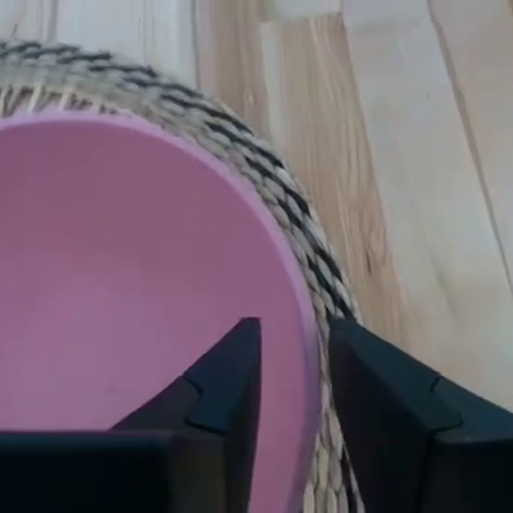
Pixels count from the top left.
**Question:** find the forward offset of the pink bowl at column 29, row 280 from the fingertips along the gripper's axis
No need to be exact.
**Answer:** 0.06 metres

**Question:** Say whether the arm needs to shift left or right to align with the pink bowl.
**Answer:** left

